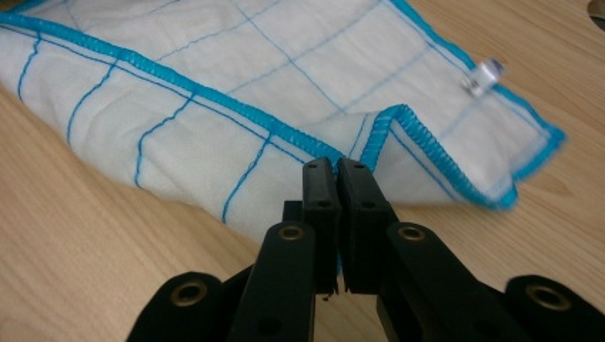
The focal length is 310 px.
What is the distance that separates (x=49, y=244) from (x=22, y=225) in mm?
17

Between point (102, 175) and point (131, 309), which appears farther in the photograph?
point (102, 175)

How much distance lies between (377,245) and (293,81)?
0.378 ft

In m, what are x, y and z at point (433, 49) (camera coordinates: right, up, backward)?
(0.084, 0.078, -0.199)

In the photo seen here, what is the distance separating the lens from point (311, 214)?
0.076 metres

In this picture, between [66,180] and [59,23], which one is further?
[59,23]

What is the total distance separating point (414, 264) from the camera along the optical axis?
0.062 meters

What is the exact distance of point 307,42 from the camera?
191mm

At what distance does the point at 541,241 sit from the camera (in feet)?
0.490

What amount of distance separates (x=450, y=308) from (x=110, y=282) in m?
0.139

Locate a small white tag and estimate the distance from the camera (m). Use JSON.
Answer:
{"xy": [480, 79], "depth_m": 0.181}

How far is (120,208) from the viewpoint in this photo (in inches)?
5.86

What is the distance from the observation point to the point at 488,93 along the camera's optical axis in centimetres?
18.6

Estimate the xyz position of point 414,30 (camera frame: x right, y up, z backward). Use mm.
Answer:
(75, 93, -205)

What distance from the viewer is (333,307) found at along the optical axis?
13.3 centimetres

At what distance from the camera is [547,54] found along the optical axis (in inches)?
8.08

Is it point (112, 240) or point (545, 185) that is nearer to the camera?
point (112, 240)

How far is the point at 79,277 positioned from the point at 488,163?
0.205 meters
